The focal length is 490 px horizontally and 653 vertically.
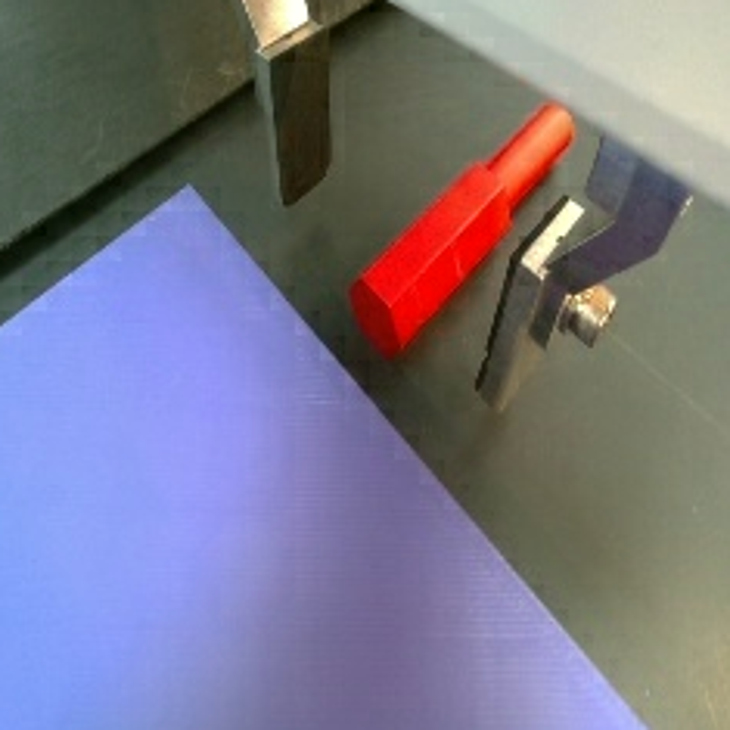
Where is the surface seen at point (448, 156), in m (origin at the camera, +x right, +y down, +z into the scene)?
(0.033, -0.061, 0.191)

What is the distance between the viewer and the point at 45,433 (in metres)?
0.078

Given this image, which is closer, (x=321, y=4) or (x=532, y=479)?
(x=532, y=479)

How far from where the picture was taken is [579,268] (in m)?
0.104

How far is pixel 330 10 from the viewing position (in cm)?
21.4

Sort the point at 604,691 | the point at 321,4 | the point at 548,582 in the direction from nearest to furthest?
1. the point at 604,691
2. the point at 548,582
3. the point at 321,4

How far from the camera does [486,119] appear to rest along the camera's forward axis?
0.660 feet

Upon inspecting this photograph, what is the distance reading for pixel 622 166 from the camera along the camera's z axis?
3.59 inches

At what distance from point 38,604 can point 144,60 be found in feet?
0.516

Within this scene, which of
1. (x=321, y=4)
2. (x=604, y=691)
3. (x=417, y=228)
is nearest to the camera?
(x=604, y=691)

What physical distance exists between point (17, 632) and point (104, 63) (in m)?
0.155

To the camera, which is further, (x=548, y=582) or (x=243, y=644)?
(x=548, y=582)

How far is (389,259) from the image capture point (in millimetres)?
142

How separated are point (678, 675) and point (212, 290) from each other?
0.125 metres

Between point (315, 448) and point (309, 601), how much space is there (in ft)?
0.058

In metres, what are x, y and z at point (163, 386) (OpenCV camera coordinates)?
(-0.034, 0.003, 0.082)

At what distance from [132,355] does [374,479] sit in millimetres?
46

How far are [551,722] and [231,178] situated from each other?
0.550 ft

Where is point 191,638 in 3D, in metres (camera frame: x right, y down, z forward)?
(-0.024, 0.028, 0.066)

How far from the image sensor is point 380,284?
0.138 m

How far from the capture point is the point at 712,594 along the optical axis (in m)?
0.123

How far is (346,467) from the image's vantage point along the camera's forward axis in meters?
0.077

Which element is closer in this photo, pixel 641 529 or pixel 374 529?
pixel 374 529
